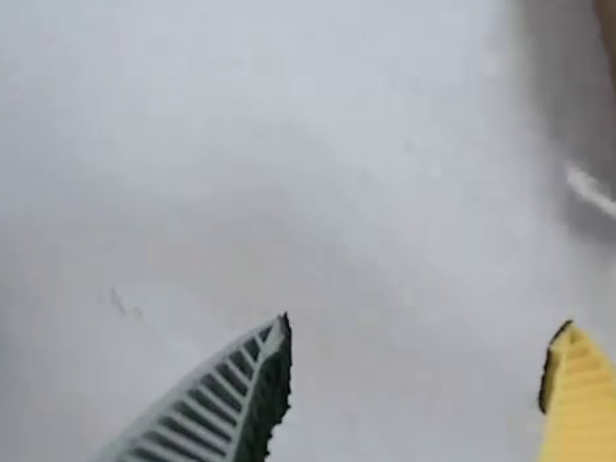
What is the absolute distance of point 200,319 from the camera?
0.916 feet

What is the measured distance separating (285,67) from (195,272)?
105mm

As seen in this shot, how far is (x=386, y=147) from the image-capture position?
0.267 metres

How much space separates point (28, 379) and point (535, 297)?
0.242 m

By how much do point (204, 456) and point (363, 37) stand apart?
0.224 meters

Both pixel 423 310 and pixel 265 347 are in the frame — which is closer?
pixel 265 347

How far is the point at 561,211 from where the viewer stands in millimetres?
253

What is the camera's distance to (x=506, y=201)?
25.7 cm

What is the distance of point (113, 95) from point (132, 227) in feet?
0.213

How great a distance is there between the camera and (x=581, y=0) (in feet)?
0.836

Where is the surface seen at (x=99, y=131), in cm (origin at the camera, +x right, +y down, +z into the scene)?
(-10.1, -4.8, 29.4)

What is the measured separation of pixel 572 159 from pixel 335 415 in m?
0.155

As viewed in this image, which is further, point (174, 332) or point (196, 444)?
point (174, 332)

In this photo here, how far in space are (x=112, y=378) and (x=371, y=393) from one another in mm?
123

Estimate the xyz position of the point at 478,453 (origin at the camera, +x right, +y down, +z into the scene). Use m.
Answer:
(0.076, 0.099, 0.258)

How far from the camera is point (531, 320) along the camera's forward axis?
254 millimetres

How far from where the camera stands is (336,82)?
0.273 m

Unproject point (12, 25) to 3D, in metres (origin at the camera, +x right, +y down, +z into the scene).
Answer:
(-0.146, -0.102, 0.305)

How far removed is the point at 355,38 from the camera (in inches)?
10.73

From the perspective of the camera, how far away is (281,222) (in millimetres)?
274

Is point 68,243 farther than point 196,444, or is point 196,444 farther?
point 68,243
